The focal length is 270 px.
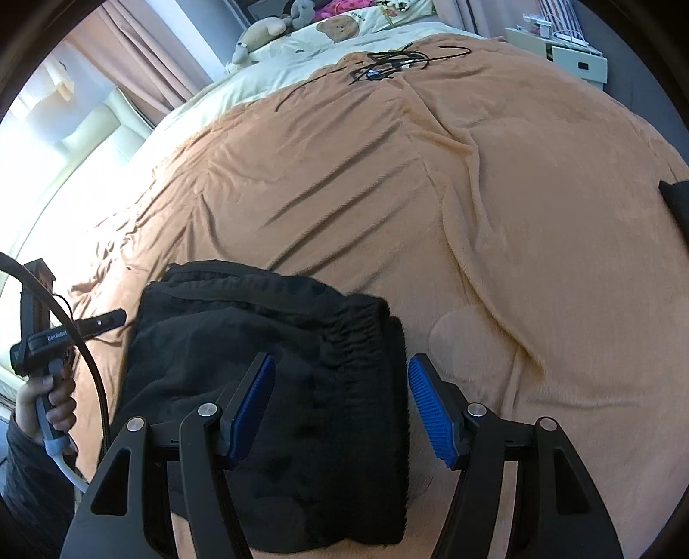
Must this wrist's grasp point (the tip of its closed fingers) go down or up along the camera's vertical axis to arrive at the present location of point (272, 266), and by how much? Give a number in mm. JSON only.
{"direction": "up", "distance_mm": 55}

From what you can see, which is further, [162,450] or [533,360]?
[533,360]

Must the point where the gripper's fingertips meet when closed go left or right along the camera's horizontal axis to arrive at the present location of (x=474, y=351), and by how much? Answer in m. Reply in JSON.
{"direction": "right", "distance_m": 0.080}

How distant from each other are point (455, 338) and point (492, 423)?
0.095 m

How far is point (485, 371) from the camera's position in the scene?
140 mm

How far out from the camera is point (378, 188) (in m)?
0.237

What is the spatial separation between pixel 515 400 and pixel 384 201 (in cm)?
18.5

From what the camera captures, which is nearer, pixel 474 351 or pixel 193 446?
pixel 193 446

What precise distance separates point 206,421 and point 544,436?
101 millimetres

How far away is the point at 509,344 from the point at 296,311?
0.142 meters

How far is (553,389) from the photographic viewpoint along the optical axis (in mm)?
117

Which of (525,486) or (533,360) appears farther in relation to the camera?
(533,360)

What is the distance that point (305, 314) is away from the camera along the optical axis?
184mm

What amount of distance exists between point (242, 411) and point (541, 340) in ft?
0.538

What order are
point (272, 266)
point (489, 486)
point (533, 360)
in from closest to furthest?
point (489, 486)
point (533, 360)
point (272, 266)

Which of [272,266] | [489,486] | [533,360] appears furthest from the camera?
[272,266]

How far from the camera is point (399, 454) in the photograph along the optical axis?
0.408ft

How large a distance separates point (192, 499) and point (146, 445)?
0.084 ft

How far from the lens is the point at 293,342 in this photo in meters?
0.177

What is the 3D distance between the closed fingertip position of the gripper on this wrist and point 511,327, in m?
0.105

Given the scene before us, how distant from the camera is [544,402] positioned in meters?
0.117

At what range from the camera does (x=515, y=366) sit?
0.134 meters

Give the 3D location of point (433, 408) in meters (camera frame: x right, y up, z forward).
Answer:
(0.032, -0.042, 0.084)

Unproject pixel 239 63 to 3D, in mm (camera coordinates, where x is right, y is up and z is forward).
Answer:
(-538, 1189, 1005)

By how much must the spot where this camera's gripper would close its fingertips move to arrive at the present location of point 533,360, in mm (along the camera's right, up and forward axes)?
(115, -7, 0)

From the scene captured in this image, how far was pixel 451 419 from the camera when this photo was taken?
7.1cm

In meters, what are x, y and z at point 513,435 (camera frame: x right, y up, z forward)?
(0.052, -0.045, 0.061)
